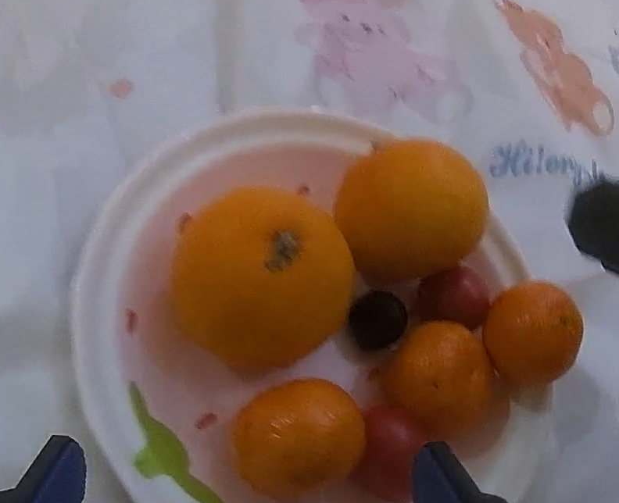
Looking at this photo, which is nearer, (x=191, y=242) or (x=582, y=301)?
(x=191, y=242)

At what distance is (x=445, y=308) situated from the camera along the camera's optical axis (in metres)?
0.194

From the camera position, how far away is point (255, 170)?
201mm

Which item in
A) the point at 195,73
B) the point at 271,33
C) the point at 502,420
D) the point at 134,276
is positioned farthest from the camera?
the point at 271,33

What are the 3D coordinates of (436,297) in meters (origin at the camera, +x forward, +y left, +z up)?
(0.197, -0.053, -0.018)

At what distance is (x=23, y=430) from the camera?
12.7cm

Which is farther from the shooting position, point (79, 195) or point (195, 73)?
point (195, 73)

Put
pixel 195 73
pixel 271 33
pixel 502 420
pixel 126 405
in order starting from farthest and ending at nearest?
pixel 271 33, pixel 195 73, pixel 502 420, pixel 126 405

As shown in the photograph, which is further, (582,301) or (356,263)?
(582,301)

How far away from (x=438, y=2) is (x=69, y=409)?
0.340 m

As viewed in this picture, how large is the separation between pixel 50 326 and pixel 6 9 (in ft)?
0.604

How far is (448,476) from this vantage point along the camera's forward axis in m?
0.092

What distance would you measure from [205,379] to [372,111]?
0.533 ft

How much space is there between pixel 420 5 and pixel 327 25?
86mm

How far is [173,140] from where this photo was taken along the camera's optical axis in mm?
181

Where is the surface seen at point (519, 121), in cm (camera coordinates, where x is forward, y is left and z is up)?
(26.6, -12.8, 8.1)

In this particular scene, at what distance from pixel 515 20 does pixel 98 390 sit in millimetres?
386

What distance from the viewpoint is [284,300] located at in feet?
0.469

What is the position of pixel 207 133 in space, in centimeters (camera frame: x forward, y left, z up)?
(18.9, 4.0, 4.9)

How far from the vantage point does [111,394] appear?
0.136 m

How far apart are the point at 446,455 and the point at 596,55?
42.0cm

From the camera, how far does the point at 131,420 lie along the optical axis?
0.448 feet

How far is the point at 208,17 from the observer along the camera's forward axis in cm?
23.9
